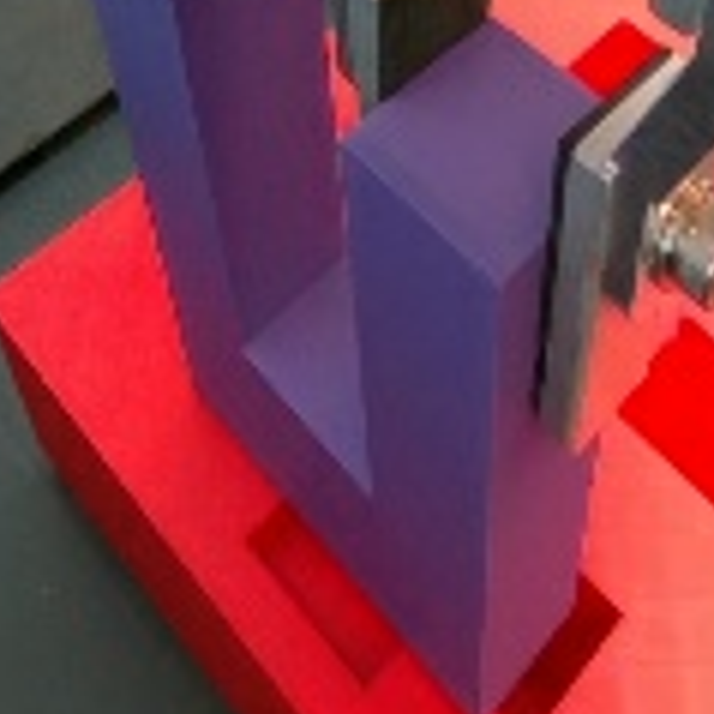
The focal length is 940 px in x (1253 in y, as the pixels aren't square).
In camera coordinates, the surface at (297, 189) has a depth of 20 centimeters.
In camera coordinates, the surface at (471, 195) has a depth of 13 centimeters.
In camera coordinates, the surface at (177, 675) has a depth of 26 centimeters.
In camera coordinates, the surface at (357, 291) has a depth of 15 centimeters.
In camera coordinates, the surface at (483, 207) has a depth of 13 centimeters.
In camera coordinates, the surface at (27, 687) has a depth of 26 centimeters.
